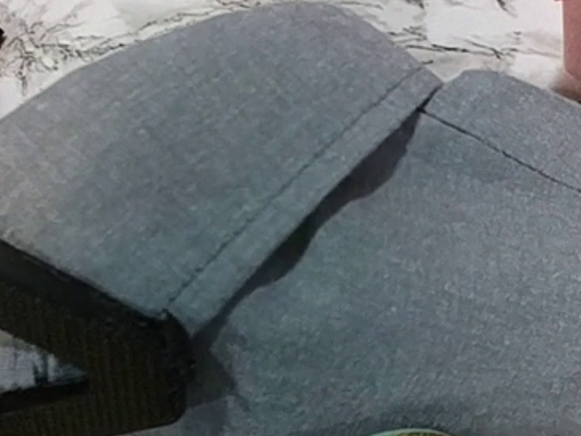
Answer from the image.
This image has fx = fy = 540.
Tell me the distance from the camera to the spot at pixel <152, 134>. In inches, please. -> 3.5
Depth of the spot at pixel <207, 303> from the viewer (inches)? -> 3.4
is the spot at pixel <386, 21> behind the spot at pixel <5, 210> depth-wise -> Yep.
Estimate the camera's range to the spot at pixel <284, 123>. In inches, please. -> 3.9
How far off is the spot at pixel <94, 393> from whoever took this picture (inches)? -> 3.2
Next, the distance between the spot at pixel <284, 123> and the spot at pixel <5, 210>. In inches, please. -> 2.0
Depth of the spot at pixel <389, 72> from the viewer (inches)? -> 4.4
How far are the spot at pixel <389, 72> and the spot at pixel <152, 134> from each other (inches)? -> 2.1
